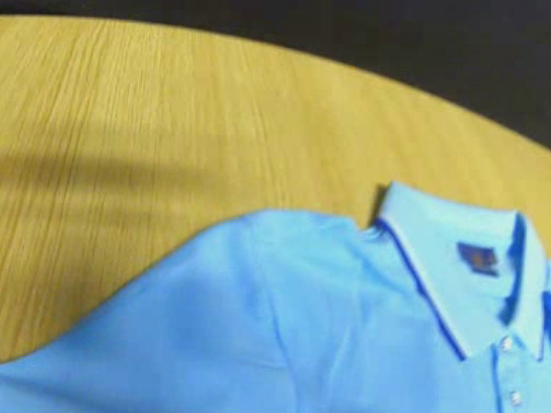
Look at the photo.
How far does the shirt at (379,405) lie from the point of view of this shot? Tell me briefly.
About 0.20 m.
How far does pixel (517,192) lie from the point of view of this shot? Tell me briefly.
About 0.41 m.
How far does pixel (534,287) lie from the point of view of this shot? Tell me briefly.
About 0.31 m.
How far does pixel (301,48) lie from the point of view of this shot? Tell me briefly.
About 0.41 m.
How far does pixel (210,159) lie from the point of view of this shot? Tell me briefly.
About 0.27 m.
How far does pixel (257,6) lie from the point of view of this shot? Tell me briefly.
About 0.36 m.
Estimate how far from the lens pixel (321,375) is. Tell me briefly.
Estimated at 0.20 m.
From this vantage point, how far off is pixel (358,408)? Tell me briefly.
Close to 0.19 m.
